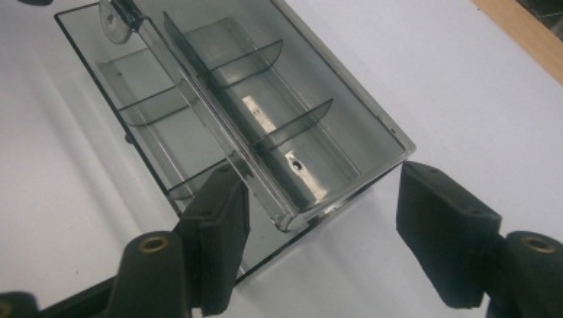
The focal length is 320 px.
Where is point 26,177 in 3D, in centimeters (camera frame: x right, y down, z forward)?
(-14.8, 1.1, 18.6)

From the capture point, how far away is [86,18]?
194 mm

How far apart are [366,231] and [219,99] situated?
132 millimetres

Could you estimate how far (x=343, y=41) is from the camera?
27.2cm

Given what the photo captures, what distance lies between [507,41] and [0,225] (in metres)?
0.428

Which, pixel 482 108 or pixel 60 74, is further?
pixel 482 108

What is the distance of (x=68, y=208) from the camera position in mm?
182

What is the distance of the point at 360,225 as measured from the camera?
20.4cm

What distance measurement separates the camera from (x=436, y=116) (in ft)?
0.830

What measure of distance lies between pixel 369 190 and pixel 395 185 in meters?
0.021

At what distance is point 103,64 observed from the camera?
224 mm

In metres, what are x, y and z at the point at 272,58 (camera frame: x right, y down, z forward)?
(-0.007, -0.074, 0.236)

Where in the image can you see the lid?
(222, 121)

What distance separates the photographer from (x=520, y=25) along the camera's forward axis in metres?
0.355

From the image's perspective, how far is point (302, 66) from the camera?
221mm

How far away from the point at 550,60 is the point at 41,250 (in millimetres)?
482

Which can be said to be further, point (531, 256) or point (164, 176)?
point (164, 176)

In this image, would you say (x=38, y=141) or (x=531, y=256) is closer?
(x=531, y=256)
